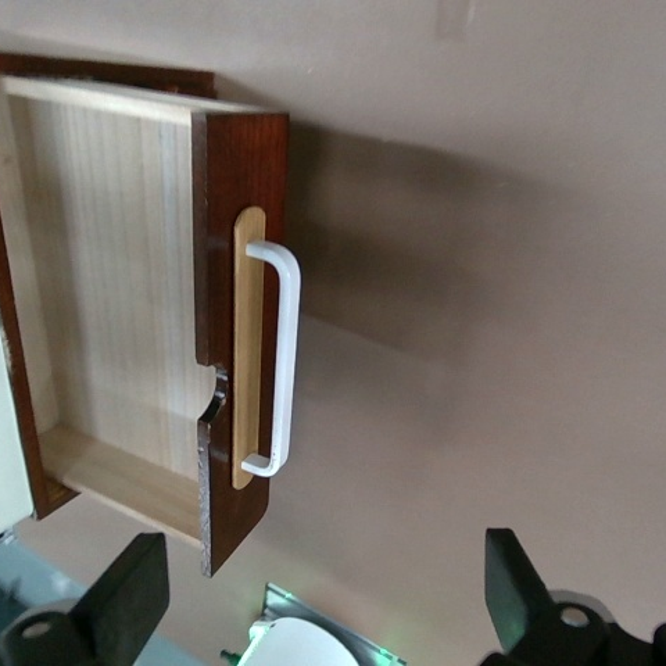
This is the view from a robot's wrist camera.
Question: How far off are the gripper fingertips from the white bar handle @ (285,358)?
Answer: 18.3cm from the fingertips.

